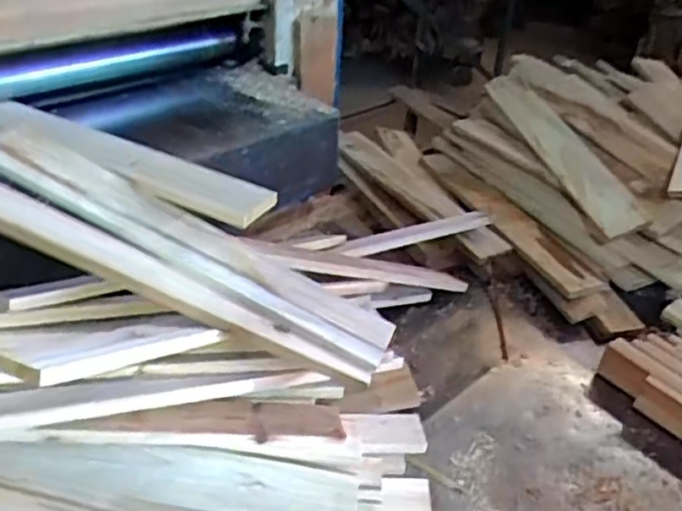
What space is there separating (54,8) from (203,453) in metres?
0.563

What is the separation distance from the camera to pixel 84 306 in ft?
2.260

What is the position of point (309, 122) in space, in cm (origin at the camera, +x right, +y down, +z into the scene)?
(-4.2, -18.3, 89.0)

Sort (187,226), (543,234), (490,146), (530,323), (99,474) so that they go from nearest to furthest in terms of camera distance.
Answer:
1. (99,474)
2. (187,226)
3. (530,323)
4. (543,234)
5. (490,146)

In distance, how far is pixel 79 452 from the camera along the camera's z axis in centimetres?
61.8

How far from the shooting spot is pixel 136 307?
68.6 cm

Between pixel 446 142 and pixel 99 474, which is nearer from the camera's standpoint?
pixel 99 474

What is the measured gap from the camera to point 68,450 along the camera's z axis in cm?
61.4

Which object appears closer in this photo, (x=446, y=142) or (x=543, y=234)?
(x=543, y=234)

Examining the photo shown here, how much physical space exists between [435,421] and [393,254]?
287 mm

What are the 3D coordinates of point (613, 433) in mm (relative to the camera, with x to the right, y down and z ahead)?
(344, 225, 801)

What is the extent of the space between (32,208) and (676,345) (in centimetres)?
81.1

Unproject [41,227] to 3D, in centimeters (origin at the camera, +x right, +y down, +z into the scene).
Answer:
(-28.6, -2.7, 64.4)

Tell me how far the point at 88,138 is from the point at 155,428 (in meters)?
0.372

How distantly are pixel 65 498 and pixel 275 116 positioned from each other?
0.537 metres

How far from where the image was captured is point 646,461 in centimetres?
77.0

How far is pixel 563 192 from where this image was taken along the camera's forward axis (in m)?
1.090

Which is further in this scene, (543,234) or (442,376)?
(543,234)

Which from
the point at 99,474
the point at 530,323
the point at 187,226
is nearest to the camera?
the point at 99,474

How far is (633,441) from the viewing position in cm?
79.2

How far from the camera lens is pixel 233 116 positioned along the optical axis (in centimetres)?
91.2

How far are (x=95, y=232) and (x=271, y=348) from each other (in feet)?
0.704

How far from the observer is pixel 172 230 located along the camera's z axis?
708mm
